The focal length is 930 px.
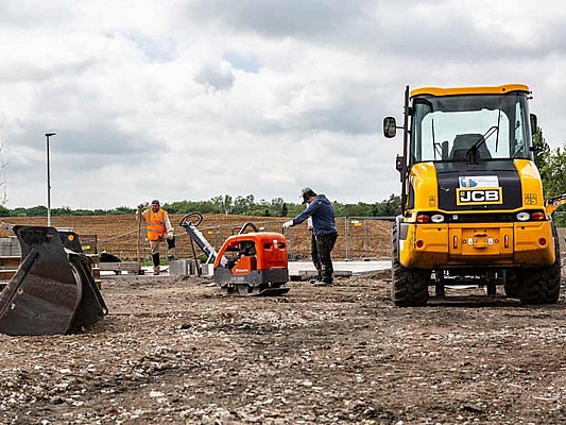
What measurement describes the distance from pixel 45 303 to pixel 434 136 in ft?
20.0

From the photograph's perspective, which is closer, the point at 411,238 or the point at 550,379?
the point at 550,379

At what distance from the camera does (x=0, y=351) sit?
7769 mm

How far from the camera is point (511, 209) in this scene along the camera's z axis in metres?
11.7

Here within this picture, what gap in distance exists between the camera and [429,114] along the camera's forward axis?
12.8m

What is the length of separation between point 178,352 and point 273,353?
82 centimetres

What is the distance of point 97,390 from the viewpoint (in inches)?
248

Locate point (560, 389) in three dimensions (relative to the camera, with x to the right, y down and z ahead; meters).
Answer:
(1.84, 1.17, 6.19)

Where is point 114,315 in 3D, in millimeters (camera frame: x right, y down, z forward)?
(-2064, 1253, 11350)

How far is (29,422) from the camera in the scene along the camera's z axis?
17.7ft

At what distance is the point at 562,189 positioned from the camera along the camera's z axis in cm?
7632

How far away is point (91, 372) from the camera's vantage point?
6.82 meters

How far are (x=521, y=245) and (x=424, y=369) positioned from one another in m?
5.01

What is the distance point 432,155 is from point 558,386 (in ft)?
22.1

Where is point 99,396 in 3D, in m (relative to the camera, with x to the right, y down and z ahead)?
(-1.21, 1.21, 6.09)

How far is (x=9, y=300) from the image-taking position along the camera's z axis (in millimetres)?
9032

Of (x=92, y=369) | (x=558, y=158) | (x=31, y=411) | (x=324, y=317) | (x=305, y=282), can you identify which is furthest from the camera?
(x=558, y=158)

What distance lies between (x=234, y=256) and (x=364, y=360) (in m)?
7.88

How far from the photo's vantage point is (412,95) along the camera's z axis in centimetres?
1294

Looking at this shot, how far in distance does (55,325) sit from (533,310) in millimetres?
6000

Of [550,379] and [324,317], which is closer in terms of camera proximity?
[550,379]

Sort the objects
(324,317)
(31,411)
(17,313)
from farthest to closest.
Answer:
(324,317) > (17,313) > (31,411)

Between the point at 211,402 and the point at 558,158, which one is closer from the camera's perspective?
the point at 211,402
